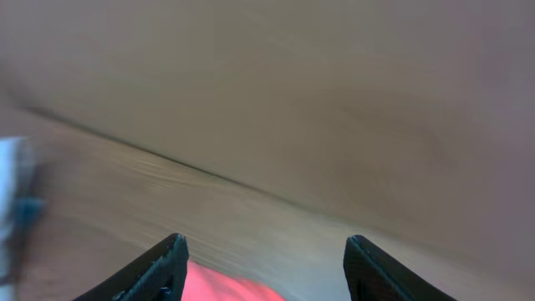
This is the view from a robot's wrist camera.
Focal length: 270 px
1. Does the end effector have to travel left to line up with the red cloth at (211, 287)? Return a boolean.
True
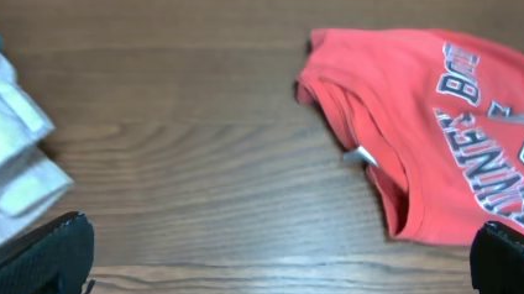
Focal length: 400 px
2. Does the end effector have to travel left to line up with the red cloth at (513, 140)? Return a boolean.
False
